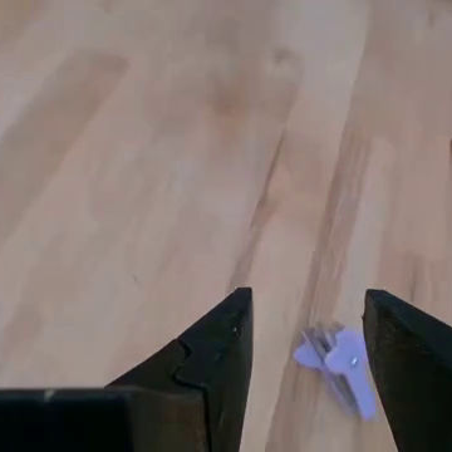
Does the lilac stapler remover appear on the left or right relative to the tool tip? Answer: Relative to my fingers, the lilac stapler remover is on my right.
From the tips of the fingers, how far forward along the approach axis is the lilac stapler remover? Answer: Along the gripper's pointing direction, the lilac stapler remover lies ahead of the fingertips by 7.7 cm.
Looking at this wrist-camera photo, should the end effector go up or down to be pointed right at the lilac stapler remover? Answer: For the fingers to point right at the lilac stapler remover, the wrist-cam view says move down.
